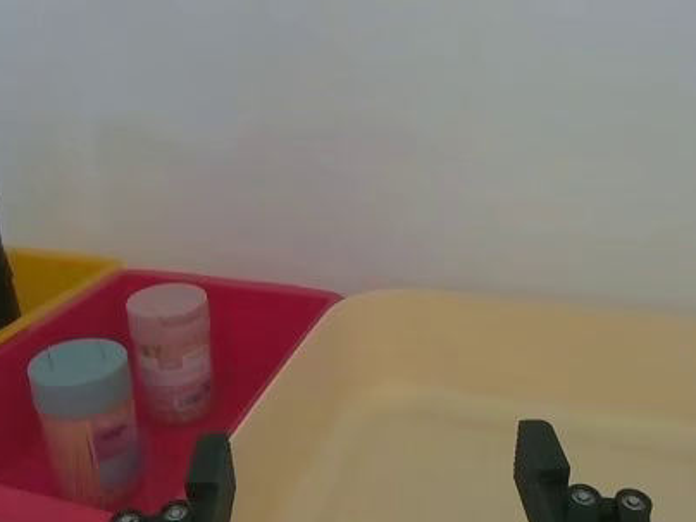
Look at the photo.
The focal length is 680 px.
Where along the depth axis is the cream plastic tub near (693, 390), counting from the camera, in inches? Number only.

16

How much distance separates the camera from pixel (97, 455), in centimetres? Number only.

34

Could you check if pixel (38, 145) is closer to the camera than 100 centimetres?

yes

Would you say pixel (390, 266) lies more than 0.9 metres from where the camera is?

no

